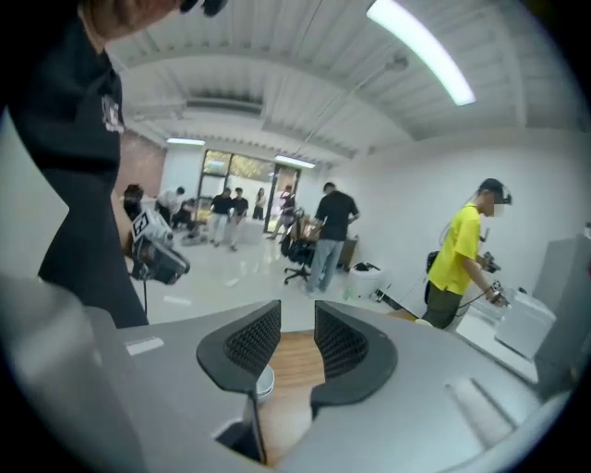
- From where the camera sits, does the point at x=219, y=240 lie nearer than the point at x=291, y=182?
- Yep.
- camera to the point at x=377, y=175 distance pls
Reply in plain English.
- Maybe 2.6 meters.
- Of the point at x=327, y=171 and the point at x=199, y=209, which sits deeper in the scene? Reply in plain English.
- My answer is the point at x=327, y=171.
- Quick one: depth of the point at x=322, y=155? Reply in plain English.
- The depth is 4.2 meters.
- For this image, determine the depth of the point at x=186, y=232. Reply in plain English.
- Its depth is about 3.2 meters.
